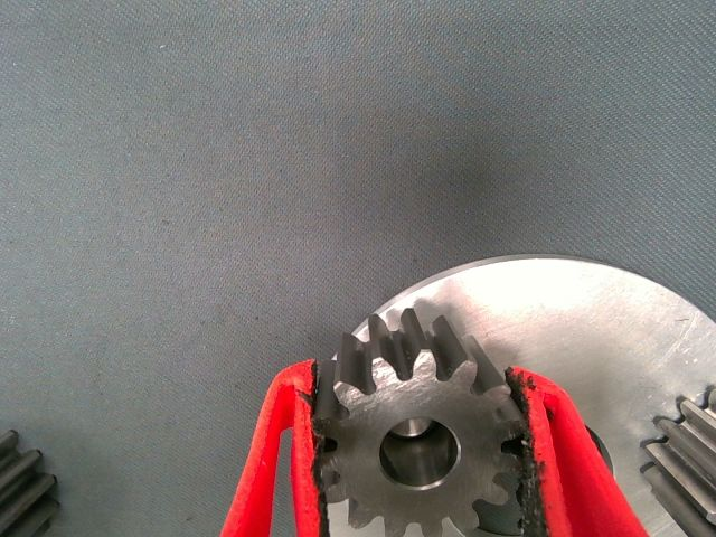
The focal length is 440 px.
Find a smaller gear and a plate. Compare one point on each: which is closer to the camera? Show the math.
Smaller gear: at (420, 446), depth ≈ 8.9 cm
Plate: at (559, 326), depth ≈ 12.5 cm
Compare the depths: 8.9 < 12.5
Answer: smaller gear
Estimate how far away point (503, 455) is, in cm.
8.2
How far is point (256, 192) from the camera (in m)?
0.12
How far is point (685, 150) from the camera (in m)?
0.12
